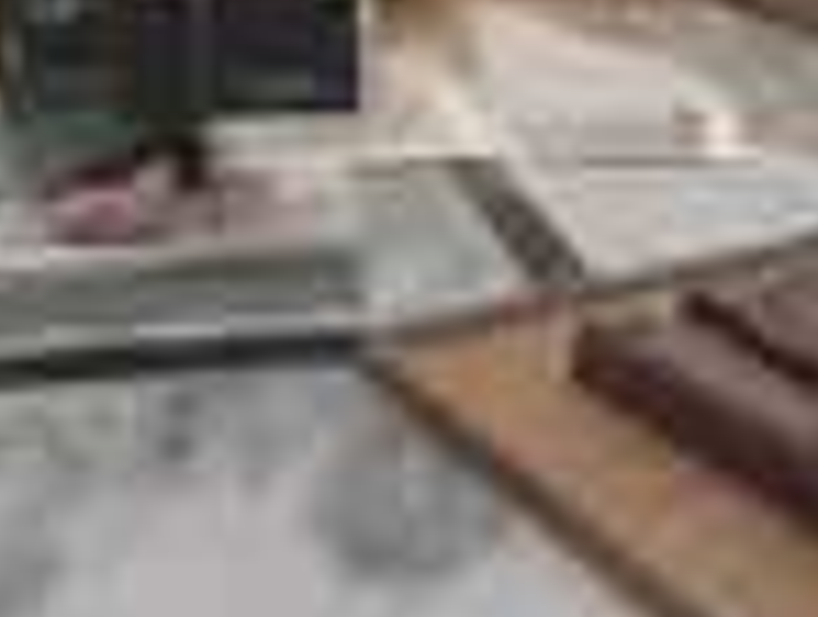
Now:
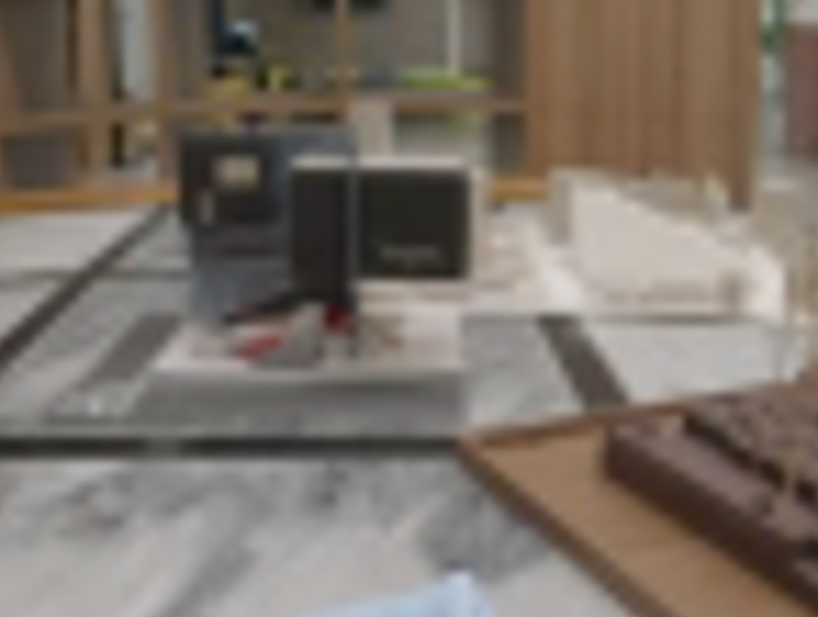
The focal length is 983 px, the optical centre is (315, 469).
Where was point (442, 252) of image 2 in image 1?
[323, 82]
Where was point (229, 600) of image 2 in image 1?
out of view
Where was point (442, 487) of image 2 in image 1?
[342, 415]
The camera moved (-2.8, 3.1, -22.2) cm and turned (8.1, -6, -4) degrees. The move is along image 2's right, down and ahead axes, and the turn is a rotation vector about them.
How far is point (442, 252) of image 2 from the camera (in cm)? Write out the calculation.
Match in image 1: (323, 82)
Lens distortion: too large to triangulate
Estimated depth: about 82.8 cm
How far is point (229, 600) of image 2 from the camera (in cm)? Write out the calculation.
Match in image 1: out of view, so can't triangulate
Estimated depth: about 55.6 cm
